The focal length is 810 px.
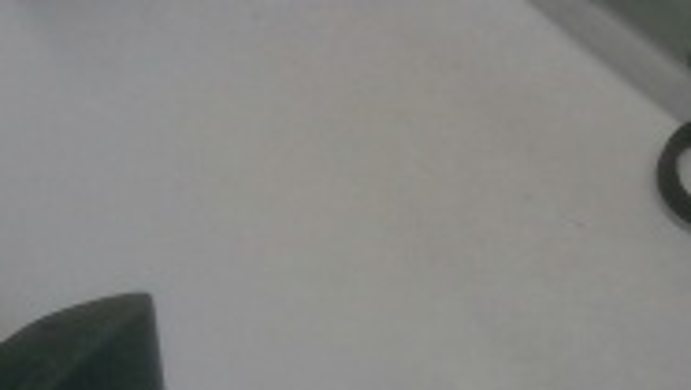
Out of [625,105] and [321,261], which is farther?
[625,105]

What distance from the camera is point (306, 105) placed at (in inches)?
11.12

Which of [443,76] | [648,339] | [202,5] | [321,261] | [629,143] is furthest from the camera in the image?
[202,5]

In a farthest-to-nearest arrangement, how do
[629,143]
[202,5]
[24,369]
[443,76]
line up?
[202,5] > [443,76] > [629,143] > [24,369]

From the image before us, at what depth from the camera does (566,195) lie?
0.803 ft

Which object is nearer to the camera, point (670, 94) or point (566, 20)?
point (670, 94)

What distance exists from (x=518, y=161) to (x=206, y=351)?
0.366 feet

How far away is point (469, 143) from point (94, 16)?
5.99 inches

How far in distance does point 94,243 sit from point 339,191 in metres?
0.072

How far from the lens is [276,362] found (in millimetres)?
215

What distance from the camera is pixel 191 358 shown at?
0.218 metres

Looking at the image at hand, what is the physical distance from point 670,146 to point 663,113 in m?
0.023

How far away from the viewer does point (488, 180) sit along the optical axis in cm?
25.2

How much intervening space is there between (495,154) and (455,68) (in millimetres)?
45

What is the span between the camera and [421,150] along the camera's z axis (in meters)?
0.263

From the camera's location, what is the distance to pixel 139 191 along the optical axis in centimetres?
26.0

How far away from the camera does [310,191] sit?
255 mm

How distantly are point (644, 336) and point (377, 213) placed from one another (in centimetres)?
8.7

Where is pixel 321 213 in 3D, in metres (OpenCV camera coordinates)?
(-0.006, 0.006, 0.248)

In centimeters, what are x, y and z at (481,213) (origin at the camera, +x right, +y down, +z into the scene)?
(4.1, 0.6, 24.2)

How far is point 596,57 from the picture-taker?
289mm

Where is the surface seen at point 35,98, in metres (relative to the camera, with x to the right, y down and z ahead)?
(-0.101, -0.031, 0.294)

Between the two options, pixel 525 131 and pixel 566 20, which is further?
pixel 566 20
